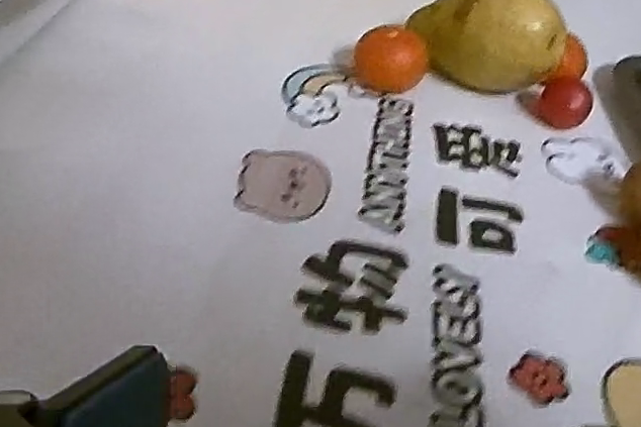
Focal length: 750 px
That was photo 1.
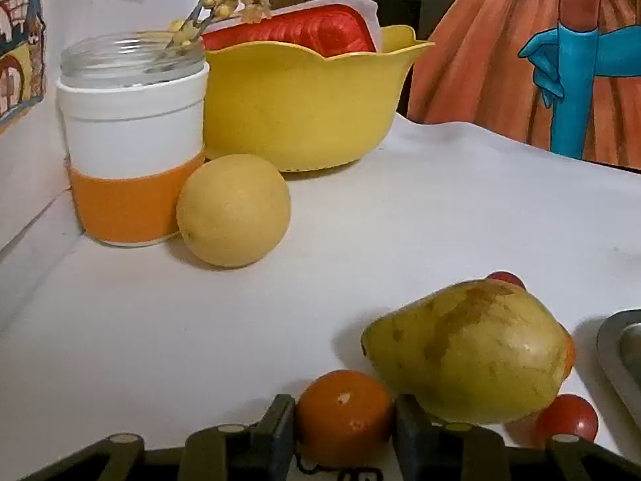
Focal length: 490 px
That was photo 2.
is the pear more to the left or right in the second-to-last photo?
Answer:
right
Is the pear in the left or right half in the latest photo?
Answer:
right
